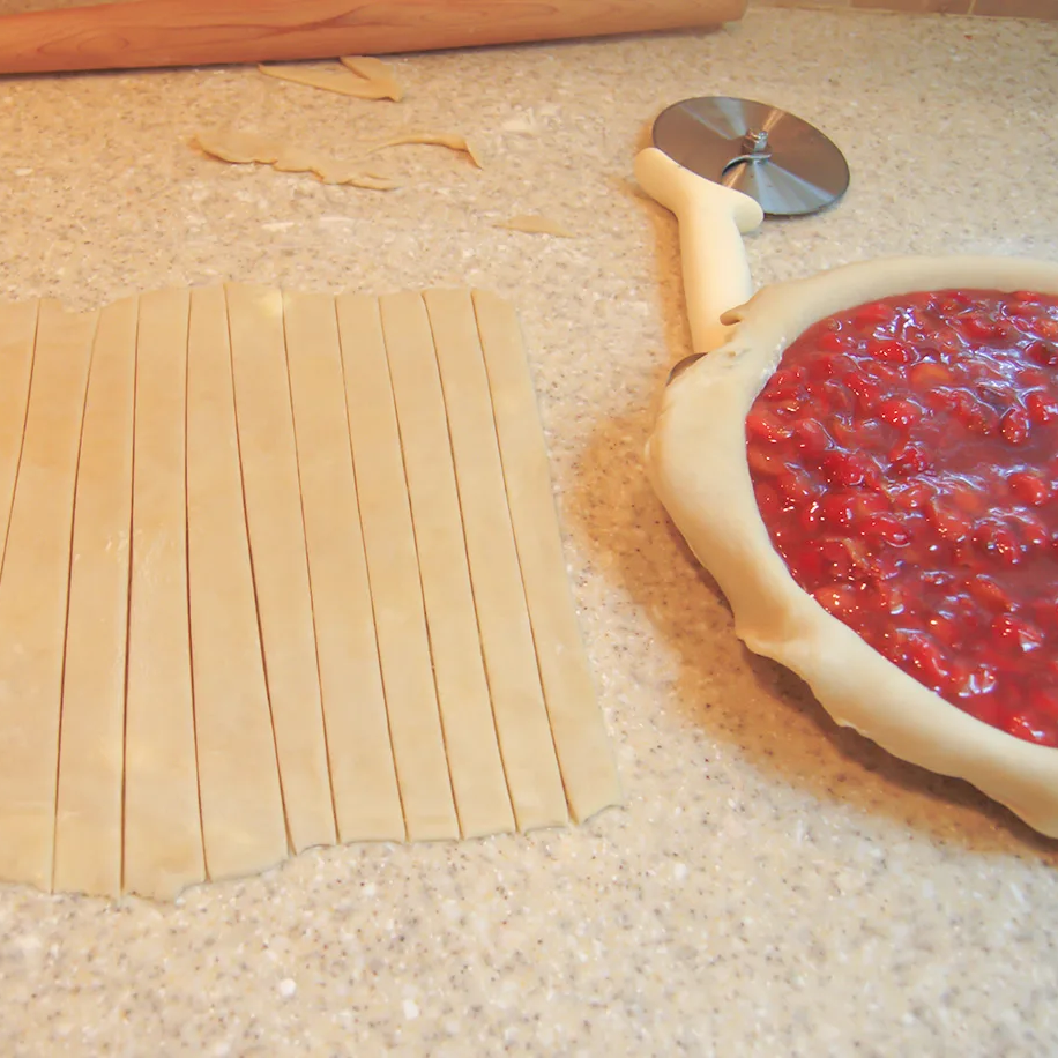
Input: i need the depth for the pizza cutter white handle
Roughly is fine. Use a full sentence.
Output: Relative to the camera, the pizza cutter white handle sits at a depth of 786 mm.
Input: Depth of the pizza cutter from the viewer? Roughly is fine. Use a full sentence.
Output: The distance between the lens and the pizza cutter is 807 mm.
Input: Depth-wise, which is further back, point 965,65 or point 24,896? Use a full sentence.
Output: Between point 965,65 and point 24,896, the object deeper in the scene is point 965,65.
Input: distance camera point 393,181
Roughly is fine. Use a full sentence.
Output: The distance from the camera to point 393,181 is 832 mm.
